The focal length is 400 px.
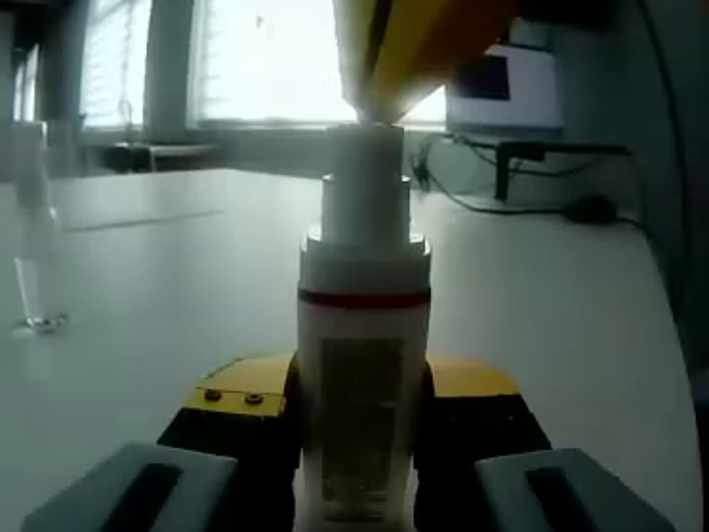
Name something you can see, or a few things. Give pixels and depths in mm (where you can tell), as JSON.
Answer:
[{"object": "pump bottle", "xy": [363, 368], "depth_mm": 87}, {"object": "clear cover", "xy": [37, 258]}]

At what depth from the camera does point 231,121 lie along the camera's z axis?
1999mm

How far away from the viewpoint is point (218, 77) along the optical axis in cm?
202.8

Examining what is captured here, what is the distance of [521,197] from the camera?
76.4 centimetres

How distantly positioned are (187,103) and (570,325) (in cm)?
244.7

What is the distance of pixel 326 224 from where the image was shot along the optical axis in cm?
8.3

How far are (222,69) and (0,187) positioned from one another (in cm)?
165.1

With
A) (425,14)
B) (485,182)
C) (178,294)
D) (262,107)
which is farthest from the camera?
(262,107)

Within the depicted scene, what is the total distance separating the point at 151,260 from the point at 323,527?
30.3 cm

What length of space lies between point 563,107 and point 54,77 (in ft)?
16.59

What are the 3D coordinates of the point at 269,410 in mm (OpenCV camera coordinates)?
(-17, 31, 81)

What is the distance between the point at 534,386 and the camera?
6.81 inches

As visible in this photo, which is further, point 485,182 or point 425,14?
point 485,182

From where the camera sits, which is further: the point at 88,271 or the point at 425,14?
the point at 88,271

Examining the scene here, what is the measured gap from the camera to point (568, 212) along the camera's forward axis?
1.921 ft

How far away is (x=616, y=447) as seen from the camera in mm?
123

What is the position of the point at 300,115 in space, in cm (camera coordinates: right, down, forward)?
(-25.1, -68.7, 175.3)

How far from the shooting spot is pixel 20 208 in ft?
0.55
